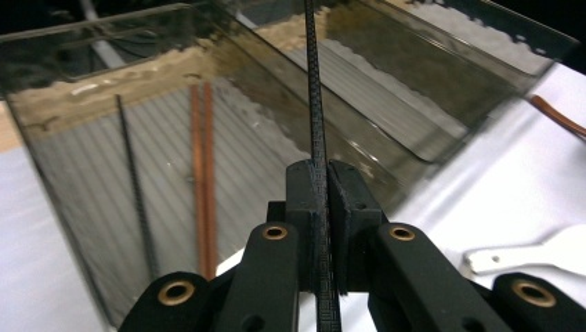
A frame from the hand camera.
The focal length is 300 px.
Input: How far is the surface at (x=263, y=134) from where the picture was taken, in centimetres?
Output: The camera is 28.2 centimetres from the surface at (x=263, y=134).
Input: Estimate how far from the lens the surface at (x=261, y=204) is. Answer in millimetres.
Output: The depth is 241 millimetres.
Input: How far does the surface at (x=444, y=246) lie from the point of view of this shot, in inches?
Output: The surface at (x=444, y=246) sits about 9.5 inches away.
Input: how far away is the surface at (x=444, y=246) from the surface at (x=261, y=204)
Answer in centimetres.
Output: It comes to 15.1 centimetres.
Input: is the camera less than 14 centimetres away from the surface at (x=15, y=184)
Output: no
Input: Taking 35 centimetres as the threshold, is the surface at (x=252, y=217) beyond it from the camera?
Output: no
